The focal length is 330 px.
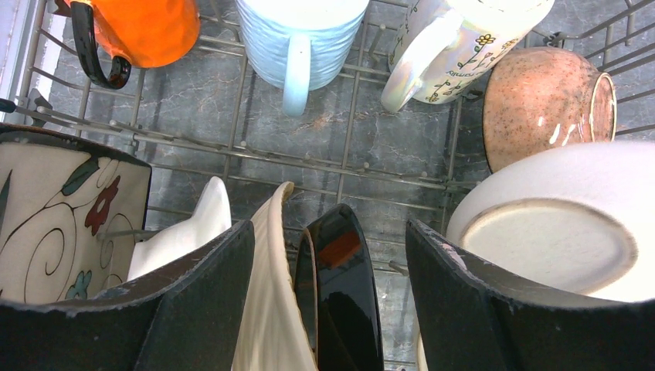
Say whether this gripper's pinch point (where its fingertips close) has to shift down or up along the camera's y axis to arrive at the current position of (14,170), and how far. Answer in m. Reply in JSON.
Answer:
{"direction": "up", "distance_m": 0.024}

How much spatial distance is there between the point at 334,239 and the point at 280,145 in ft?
0.625

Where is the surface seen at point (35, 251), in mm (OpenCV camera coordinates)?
(-127, 28, 141)

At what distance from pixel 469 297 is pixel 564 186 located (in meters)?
0.107

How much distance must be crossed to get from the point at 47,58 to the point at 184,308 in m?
0.378

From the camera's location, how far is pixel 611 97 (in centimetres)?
26.6

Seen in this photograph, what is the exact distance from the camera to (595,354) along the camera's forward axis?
0.047m

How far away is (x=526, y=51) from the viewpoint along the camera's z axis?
0.264 metres

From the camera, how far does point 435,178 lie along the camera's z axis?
36.9cm

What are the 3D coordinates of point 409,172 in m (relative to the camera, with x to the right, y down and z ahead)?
(0.084, -0.015, 0.366)

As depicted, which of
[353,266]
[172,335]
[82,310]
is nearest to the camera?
[82,310]

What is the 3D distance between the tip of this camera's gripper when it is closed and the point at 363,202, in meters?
0.213

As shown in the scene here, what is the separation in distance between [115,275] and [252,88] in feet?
0.694

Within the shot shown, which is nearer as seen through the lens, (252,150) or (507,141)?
(507,141)

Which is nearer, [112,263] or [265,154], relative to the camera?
[112,263]

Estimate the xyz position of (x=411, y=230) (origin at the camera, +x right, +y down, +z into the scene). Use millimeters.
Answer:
(32, 18, 137)

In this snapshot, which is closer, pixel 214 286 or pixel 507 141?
pixel 214 286

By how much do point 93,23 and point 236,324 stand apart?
0.786 feet

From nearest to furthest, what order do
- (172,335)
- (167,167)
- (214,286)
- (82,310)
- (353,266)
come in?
1. (82,310)
2. (172,335)
3. (214,286)
4. (353,266)
5. (167,167)

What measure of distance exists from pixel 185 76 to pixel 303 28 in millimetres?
174

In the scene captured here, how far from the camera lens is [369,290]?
15.6cm

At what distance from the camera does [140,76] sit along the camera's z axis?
0.331 m

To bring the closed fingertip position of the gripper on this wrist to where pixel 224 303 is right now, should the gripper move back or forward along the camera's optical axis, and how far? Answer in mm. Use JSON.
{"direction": "back", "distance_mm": 43}

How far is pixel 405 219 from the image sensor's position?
36.5 centimetres

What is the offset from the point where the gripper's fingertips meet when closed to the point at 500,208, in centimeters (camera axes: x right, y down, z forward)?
(8.7, -0.8, 2.0)

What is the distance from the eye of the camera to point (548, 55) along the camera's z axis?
0.832 feet

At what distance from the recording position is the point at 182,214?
0.334 meters
